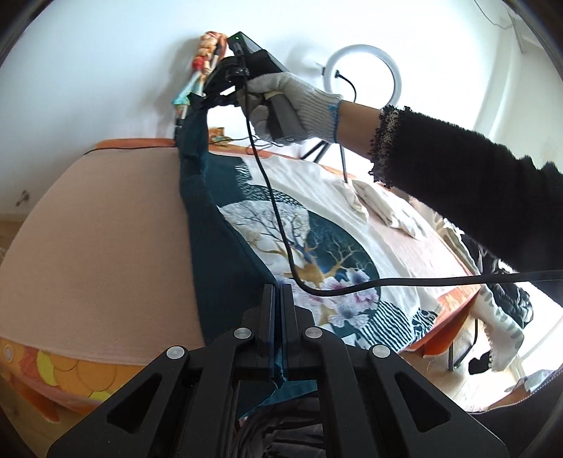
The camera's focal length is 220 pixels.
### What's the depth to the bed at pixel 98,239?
21.0cm

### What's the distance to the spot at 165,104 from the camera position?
48.3cm

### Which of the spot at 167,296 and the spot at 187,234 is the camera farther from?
the spot at 187,234

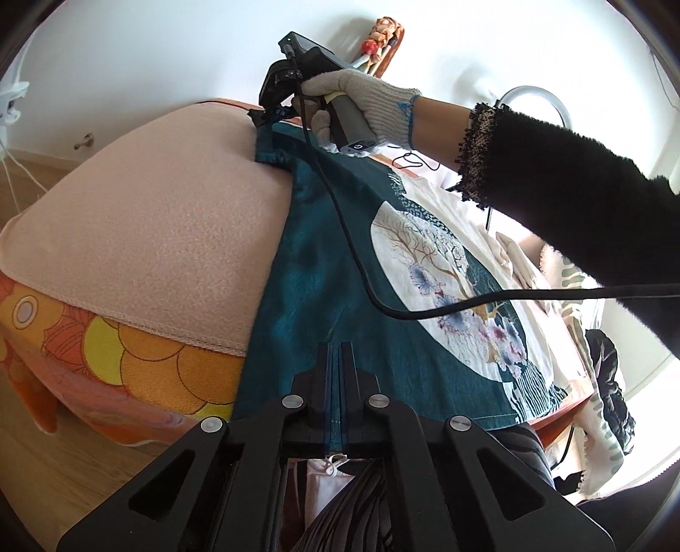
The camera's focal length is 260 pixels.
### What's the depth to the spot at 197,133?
27.7cm

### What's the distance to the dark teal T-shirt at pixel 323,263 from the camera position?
20.0cm

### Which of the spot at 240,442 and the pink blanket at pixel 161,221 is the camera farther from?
the pink blanket at pixel 161,221

